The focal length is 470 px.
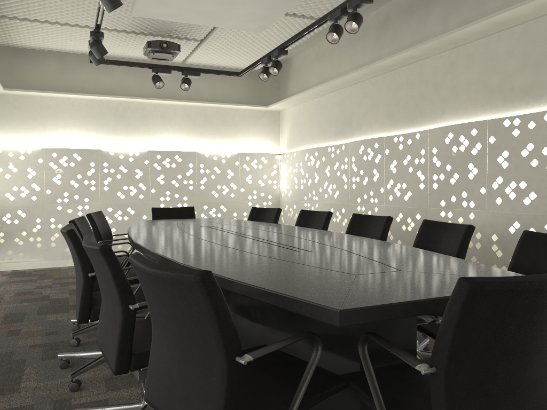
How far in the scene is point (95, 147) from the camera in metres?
5.80

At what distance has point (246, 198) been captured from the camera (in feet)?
21.2

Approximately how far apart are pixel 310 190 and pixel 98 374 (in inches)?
152

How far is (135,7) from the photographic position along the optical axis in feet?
10.4

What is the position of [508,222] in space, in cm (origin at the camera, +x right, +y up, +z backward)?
(159, -12, -321)

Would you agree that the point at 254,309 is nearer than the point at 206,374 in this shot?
No

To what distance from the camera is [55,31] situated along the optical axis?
184 inches

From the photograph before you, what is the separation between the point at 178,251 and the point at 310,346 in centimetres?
77

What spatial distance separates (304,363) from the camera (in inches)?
58.2

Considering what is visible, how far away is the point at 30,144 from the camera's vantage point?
5.51 metres

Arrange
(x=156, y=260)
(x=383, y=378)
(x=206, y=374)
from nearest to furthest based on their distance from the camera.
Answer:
(x=206, y=374), (x=383, y=378), (x=156, y=260)

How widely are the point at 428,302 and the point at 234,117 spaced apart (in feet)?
18.3

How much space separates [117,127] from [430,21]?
382 cm

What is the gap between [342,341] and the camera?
1.53 m

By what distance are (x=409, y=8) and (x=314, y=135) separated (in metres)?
2.00

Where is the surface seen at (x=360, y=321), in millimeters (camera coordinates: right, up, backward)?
(204, -275, -1116)

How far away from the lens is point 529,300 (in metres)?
0.99

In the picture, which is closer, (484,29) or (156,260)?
(156,260)

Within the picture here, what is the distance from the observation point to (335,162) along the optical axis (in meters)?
5.29

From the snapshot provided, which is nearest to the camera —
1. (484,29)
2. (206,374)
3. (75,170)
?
(206,374)

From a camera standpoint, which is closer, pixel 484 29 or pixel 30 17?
pixel 484 29

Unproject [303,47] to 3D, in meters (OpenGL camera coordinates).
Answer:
(0.37, 1.96, -5.89)

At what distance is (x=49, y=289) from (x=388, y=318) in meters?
4.06
